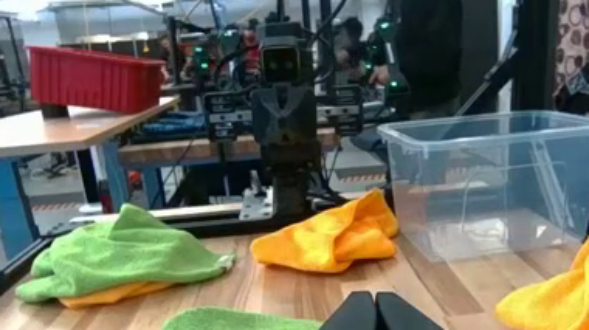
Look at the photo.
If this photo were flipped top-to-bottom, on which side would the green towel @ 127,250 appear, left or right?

Left

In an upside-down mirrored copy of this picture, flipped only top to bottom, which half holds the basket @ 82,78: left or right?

Left

